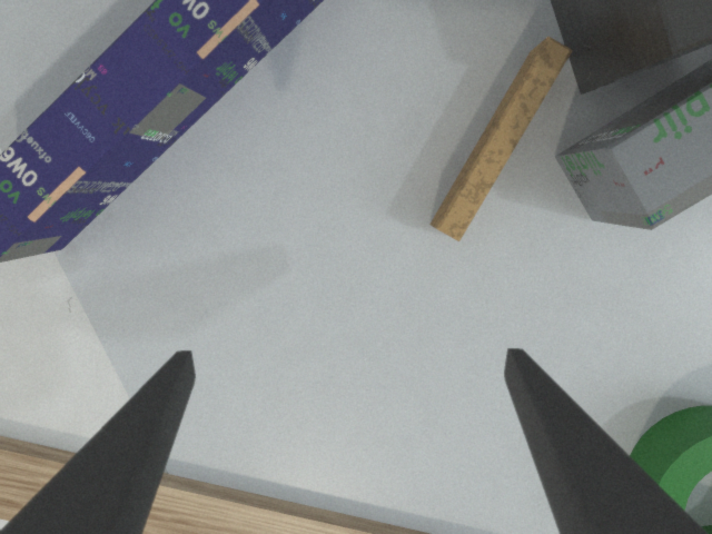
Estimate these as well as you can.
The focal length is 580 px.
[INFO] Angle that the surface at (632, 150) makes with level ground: 0°
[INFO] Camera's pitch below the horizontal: 82°
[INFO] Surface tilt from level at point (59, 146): 0°
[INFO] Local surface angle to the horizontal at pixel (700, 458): 0°
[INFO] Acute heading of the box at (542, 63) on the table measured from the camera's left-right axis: 61°
